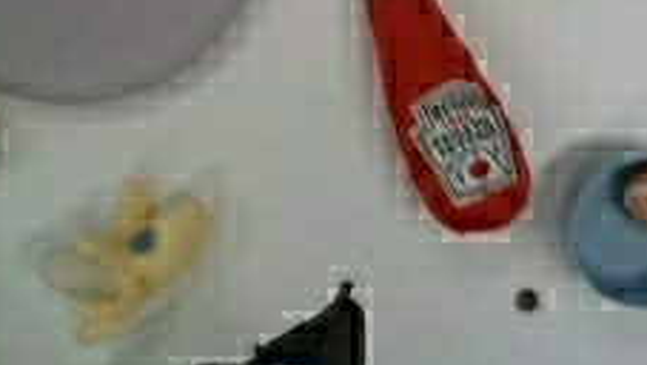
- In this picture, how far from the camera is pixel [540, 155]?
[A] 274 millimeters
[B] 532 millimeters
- B
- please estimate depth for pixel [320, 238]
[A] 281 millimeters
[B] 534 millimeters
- B
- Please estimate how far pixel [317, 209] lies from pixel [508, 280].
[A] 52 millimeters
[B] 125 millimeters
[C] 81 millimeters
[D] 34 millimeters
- B
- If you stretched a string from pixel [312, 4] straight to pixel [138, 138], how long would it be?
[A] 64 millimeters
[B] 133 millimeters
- B
